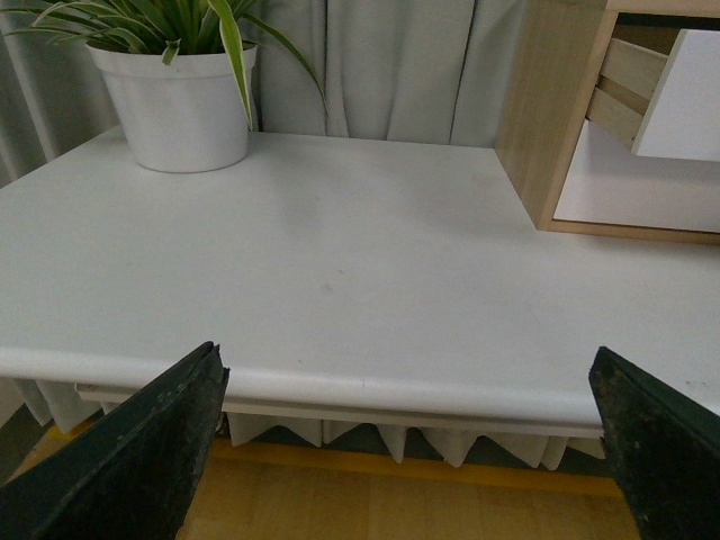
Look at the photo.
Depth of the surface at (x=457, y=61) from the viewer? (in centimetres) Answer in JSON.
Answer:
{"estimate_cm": 59.9}
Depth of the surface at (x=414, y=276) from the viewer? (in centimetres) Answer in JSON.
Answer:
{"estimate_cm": 39.3}
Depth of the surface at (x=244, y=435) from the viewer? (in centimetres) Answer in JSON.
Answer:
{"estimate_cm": 102.7}
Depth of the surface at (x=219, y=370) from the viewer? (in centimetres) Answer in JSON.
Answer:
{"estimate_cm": 10.2}
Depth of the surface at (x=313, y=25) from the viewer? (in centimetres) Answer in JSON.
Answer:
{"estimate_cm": 58.2}
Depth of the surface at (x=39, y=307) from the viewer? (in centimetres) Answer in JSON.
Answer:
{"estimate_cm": 32.8}
